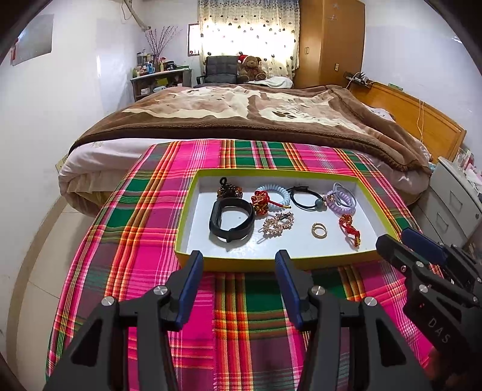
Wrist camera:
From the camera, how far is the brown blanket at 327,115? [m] Roughly 0.988 m.
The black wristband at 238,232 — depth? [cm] Roughly 20.9 cm.
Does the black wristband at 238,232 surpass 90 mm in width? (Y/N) N.
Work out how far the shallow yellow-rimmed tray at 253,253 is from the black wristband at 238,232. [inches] Roughly 1.1 in.
